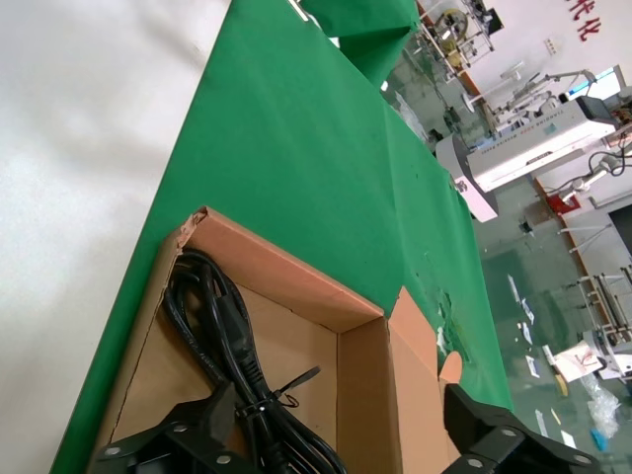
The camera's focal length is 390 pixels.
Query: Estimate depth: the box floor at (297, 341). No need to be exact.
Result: Maybe 0.31 m.
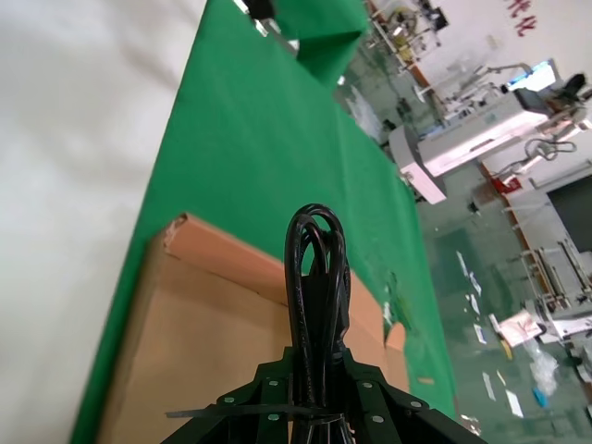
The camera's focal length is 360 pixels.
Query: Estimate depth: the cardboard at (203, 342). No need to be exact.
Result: Maybe 0.29 m.
